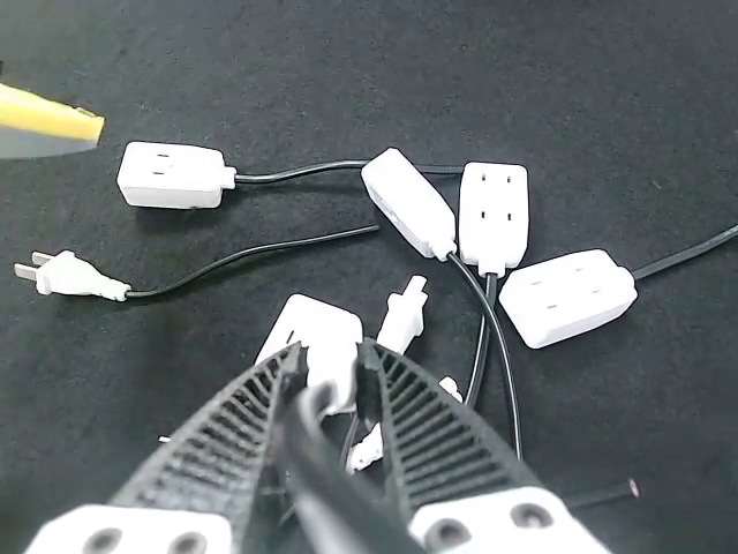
What distance is the spot at pixel [23, 334] from the camera at, in millimetres? Roughly is fine. Number only.

245

Check: the spot at pixel [529, 266] nearer than 400 millimeters to camera?

Yes.

Could you tell me how far apart the spot at pixel [23, 334] and the spot at pixel [21, 419] really are, in millimetres? Roughly is fine. Number only.

41

I'd like the distance from the camera to the spot at pixel [21, 419]. Measure in millimetres. Roughly is fine. Number only.

224

is the camera less than 500 millimeters away from the spot at pixel [531, 439]

Yes.

Check whether the distance from the camera to the spot at pixel [349, 37] is below 700 millimeters.

Yes.

Give me the depth of the spot at pixel [221, 215]. Measure in millimetres. Roughly is fine. Number only.

267

